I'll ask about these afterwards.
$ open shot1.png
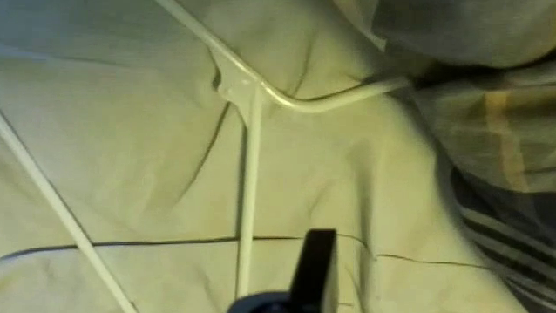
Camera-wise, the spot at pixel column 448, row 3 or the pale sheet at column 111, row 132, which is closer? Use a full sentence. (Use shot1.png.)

In the depth comparison of the spot at pixel column 448, row 3 and the pale sheet at column 111, row 132, the closer one is the spot at pixel column 448, row 3.

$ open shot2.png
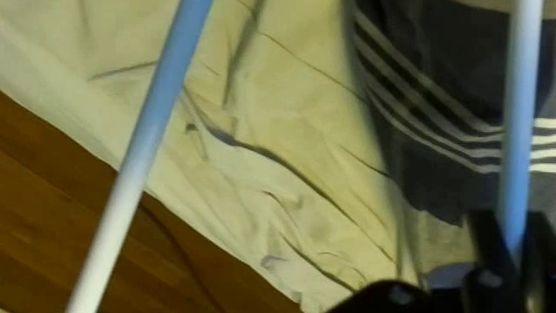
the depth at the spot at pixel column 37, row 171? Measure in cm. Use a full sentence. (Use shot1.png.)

The spot at pixel column 37, row 171 sits 36.6 centimeters from the camera.

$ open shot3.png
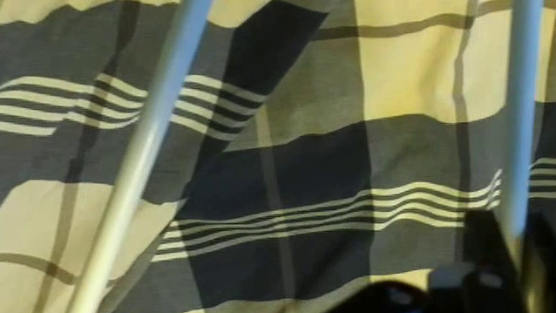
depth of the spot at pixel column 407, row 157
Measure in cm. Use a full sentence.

The spot at pixel column 407, row 157 lies at roughly 48.8 centimeters from the camera.

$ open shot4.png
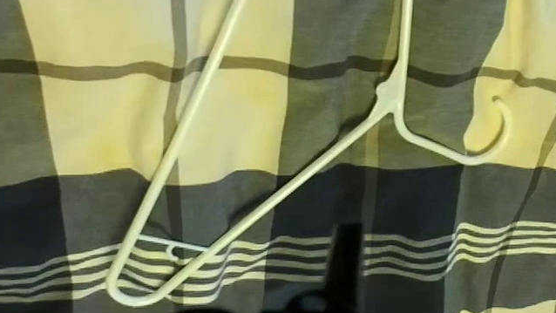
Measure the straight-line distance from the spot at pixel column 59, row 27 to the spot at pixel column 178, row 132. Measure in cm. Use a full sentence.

The estimated distance from the spot at pixel column 178, row 132 to the spot at pixel column 59, row 27 is 8.8 centimeters.

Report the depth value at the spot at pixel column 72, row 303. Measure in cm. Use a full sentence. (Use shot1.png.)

Judging by eye, the spot at pixel column 72, row 303 is 40.8 centimeters from the camera.

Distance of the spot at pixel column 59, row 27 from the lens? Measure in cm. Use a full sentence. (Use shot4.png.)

The estimated depth of the spot at pixel column 59, row 27 from the camera is 37.3 centimeters.

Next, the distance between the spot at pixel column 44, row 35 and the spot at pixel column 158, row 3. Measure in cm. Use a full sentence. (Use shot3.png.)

The segment joining the spot at pixel column 44, row 35 and the spot at pixel column 158, row 3 has a length of 6.1 centimeters.

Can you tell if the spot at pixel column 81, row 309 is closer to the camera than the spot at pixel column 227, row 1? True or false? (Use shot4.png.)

False

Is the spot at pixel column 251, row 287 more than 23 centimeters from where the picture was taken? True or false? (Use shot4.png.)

True

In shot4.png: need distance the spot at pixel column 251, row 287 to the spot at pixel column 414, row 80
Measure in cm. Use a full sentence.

The straight-line distance between the spot at pixel column 251, row 287 and the spot at pixel column 414, row 80 is 20.1 centimeters.

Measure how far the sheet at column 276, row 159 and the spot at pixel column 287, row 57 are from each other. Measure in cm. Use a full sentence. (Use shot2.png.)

As the crow flies, the sheet at column 276, row 159 to the spot at pixel column 287, row 57 is 8.8 centimeters.

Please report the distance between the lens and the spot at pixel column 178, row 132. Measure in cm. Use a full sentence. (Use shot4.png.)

The distance from the camera to the spot at pixel column 178, row 132 is 41.5 centimeters.

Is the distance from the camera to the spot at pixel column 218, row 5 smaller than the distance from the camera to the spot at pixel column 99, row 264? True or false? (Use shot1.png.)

True

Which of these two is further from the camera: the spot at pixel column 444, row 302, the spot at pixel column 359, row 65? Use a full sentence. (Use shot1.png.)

Of the pair the spot at pixel column 444, row 302 and the spot at pixel column 359, row 65, the one farther out is the spot at pixel column 444, row 302.

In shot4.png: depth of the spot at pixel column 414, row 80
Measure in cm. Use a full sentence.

Seen from the camera, the spot at pixel column 414, row 80 lies at a depth of 43.1 centimeters.

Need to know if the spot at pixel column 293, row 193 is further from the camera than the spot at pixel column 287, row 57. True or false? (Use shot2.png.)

True

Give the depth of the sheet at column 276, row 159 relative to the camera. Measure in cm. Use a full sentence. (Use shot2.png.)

The picture puts the sheet at column 276, row 159 at a depth of 48.1 centimeters.

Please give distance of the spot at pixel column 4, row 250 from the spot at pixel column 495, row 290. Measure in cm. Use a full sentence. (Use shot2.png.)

Measured in 3D, the distance from the spot at pixel column 4, row 250 to the spot at pixel column 495, row 290 is 157.3 centimeters.

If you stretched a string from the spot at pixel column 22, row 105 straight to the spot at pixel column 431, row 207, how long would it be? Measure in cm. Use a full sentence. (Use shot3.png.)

The distance separating the spot at pixel column 22, row 105 and the spot at pixel column 431, row 207 is roughly 29.7 centimeters.

